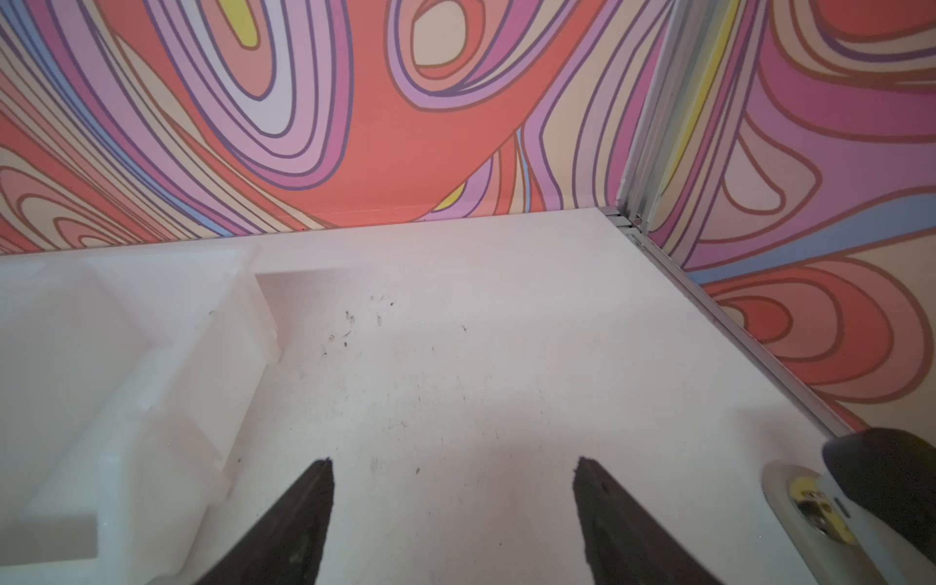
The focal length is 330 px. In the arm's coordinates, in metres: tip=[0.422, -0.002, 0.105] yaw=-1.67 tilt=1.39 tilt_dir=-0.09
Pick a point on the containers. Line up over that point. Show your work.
Containers: pixel (151, 355)
Spot straight below the gripper: (453, 583)
Error right in the image ≈ -0.229 m
Error up in the image ≈ 0.130 m
Image right, in the arm's axes = (cos(yaw), sin(yaw)) = (cos(-1.67), sin(-1.67)) = (-0.099, -0.995)
Image up, in the arm's axes = (-sin(yaw), cos(yaw)) = (0.995, -0.099)
Move = error right × image right + error up × image up = -0.229 × (-0.099, -0.995) + 0.130 × (0.995, -0.099) = (0.152, 0.215) m
Goal = tip + move = (0.422, -0.002) + (0.152, 0.215) = (0.574, 0.213) m
Distance to move = √(0.152² + 0.215²) = 0.263 m
Lined up already (within 0.02 m)? 0.263 ≥ 0.02, so no
